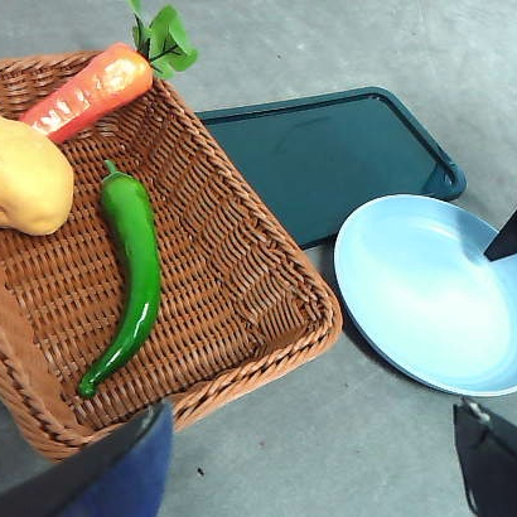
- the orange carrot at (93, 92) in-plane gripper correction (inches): 6 left and 3 up
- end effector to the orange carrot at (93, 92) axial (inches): 13
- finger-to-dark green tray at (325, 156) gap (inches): 18
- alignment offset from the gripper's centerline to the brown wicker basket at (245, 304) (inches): 2 left and 3 down
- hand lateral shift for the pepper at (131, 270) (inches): 5 left
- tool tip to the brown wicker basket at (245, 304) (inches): 11
